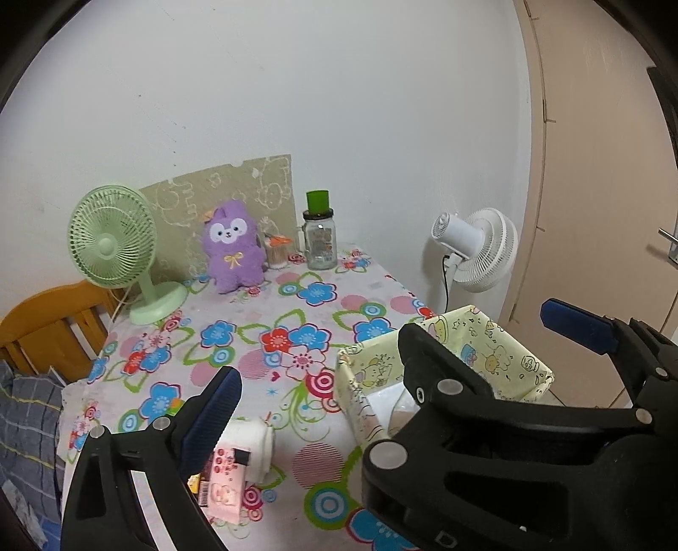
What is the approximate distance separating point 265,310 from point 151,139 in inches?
20.93

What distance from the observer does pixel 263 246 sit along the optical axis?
0.67 metres

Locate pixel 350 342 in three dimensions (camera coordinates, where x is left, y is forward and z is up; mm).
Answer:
(-14, 415, -74)

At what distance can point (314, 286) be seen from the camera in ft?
1.86

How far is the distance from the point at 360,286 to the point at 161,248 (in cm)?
54.0

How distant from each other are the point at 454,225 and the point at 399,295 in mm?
337

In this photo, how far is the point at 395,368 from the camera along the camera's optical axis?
0.979 ft

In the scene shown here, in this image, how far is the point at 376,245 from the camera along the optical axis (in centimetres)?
82.6

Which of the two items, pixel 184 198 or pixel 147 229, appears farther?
pixel 184 198

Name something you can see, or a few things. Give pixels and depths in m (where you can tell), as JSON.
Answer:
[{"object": "small orange-lidded jar", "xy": [279, 252], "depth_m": 0.634}, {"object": "green desk fan", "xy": [115, 250]}, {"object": "white fan", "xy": [479, 250], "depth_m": 0.723}, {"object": "white roll", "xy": [254, 441], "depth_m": 0.244}, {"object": "flowered tablecloth", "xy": [271, 331], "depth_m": 0.447}, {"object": "purple plush toy", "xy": [233, 250], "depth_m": 0.547}]

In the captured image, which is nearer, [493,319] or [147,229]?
[147,229]

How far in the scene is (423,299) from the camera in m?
1.03

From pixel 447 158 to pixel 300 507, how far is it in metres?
0.97

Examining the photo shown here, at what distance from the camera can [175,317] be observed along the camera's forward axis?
1.617ft

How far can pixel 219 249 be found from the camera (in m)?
0.54

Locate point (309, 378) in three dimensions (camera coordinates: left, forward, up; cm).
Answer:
(4.6, 35.5, -11.6)

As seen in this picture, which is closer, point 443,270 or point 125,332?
point 125,332

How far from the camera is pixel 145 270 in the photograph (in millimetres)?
420
